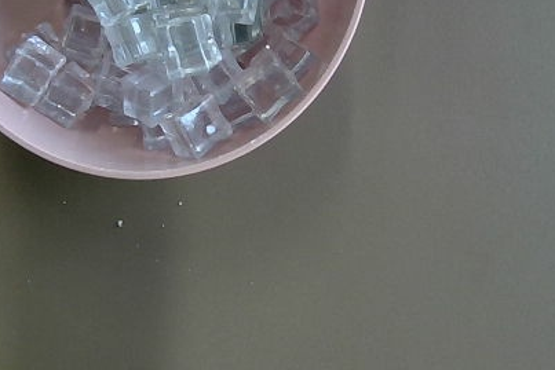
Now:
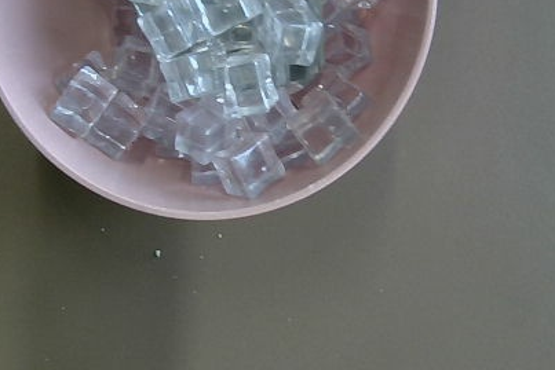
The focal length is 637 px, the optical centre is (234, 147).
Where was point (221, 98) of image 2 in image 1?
[164, 60]
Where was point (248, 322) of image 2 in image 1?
[212, 288]
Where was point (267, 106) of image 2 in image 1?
[208, 65]
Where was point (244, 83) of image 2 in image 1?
[186, 44]
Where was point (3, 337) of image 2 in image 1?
out of view
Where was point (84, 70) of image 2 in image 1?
[32, 40]
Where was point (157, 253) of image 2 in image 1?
[119, 223]
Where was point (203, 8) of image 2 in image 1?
out of view
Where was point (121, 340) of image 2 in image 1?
[87, 311]
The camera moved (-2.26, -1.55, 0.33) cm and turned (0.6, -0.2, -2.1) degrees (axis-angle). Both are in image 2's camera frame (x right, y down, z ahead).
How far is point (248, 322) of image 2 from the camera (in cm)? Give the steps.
Match in image 1: (212, 288)
Lens distortion: small
With the camera's turn undone = (212, 288) rotated by (-0.6, 0.2, 2.1) degrees = (209, 294)
Disparity in x = 209 − 248 = -39 px
Pixels from centre = 209 − 234 = -25 px
Depth = (focal length × move right − pixels from centre × move ahead) ÷ disparity = (637 × (-2.26) − (-25) × 0.33) ÷ (-39) = (-1439.62 − (-8.25)) ÷ (-39) = -1431.37 ÷ (-39) = 36.7 cm
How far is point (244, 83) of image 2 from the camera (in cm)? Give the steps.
Match in image 1: (186, 44)
Lens distortion: small
With the camera's turn undone = (186, 44) rotated by (-0.6, 0.2, 2.1) degrees = (192, 49)
Disparity in x = 192 − 244 = -52 px
Pixels from centre = 192 − 234 = -42 px
Depth = (focal length × move right − pixels from centre × move ahead) ÷ disparity = (637 × (-2.26) − (-42) × 0.33) ÷ (-52) = (-1439.62 − (-13.86)) ÷ (-52) = -1425.76 ÷ (-52) = 27.4 cm
